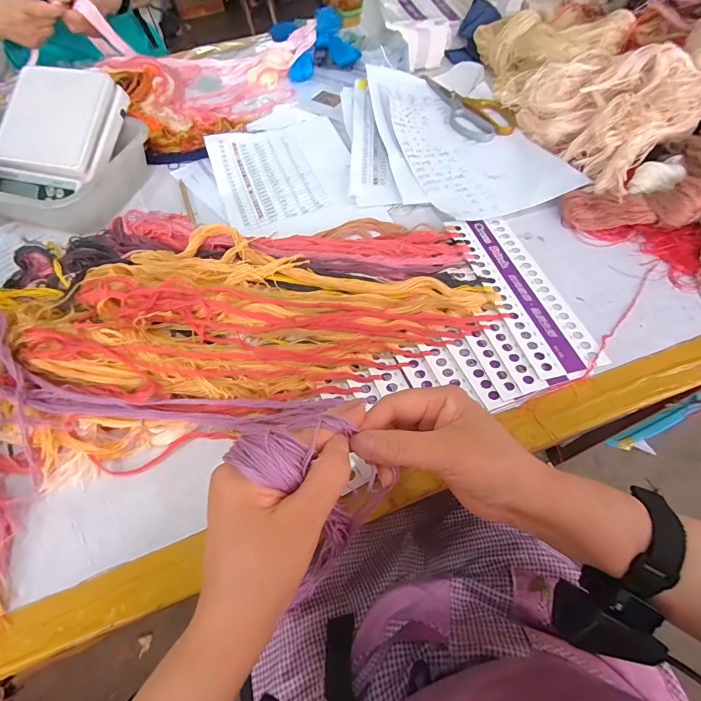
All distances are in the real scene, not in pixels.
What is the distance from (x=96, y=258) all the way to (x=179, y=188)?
0.19 meters

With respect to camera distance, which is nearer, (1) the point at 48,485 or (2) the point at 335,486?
(2) the point at 335,486

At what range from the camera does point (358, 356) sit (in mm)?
391

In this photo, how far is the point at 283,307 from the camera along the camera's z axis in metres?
0.40

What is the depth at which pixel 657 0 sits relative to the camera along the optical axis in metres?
0.57

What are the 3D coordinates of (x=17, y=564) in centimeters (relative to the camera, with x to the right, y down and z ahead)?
(-28.1, 18.1, 31.7)

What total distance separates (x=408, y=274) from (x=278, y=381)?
197 millimetres

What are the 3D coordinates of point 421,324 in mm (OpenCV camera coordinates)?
(77, -28, 403)

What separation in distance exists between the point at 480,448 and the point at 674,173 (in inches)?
18.32

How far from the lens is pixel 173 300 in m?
0.39

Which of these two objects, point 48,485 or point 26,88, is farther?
point 26,88

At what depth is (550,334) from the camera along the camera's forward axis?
0.40 m

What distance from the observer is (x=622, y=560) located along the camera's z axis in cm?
23.7

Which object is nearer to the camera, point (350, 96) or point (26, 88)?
point (26, 88)

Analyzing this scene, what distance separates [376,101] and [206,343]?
0.50 metres

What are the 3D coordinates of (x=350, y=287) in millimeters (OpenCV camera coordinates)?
(0, -70, 417)

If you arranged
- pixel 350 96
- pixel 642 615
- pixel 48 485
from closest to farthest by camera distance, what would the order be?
pixel 642 615 < pixel 48 485 < pixel 350 96

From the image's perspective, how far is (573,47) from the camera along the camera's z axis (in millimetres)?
563

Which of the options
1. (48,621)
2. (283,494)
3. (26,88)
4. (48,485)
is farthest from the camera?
(26,88)

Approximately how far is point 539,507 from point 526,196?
42.6 cm

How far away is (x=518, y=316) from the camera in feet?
1.35

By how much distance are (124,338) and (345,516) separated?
26.5cm

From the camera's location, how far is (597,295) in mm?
432
